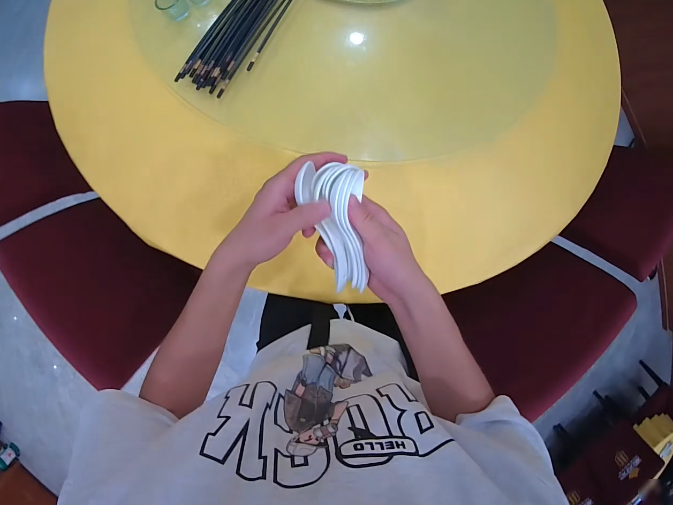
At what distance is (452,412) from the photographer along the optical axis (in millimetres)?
346

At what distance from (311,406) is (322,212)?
197 mm

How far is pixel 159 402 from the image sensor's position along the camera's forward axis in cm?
30.8

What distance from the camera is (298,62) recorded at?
517mm

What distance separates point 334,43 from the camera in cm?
51.2

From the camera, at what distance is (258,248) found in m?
0.302

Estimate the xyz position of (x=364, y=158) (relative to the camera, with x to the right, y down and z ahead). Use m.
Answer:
(0.052, -0.166, 0.568)

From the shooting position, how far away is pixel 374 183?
57.2 cm

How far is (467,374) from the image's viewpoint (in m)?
0.341

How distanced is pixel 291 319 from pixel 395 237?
0.387 meters

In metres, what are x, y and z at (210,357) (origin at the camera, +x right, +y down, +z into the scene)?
(-0.142, 0.119, 0.342)

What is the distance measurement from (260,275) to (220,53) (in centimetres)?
43.0

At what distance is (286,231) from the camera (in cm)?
29.3

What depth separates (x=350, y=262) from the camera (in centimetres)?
34.0

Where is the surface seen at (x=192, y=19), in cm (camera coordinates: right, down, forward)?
(-25.9, -45.8, 47.6)

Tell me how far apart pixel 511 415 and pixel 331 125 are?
1.698 ft
